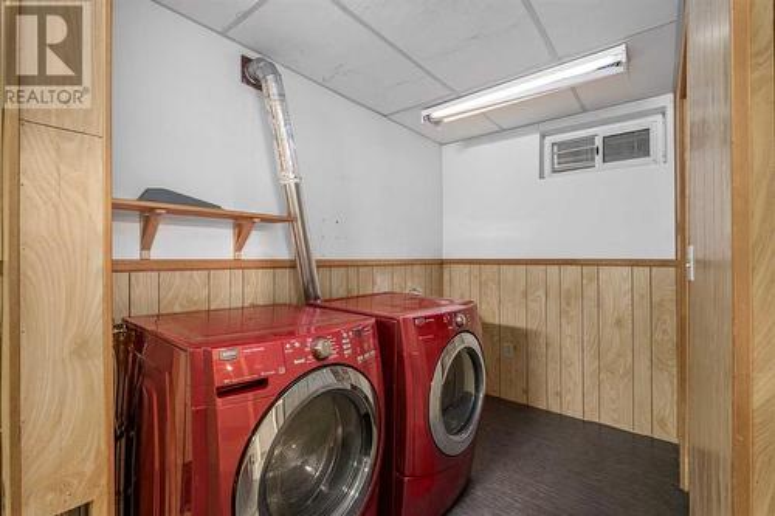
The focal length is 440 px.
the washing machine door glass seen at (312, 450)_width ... 0.49 meters.
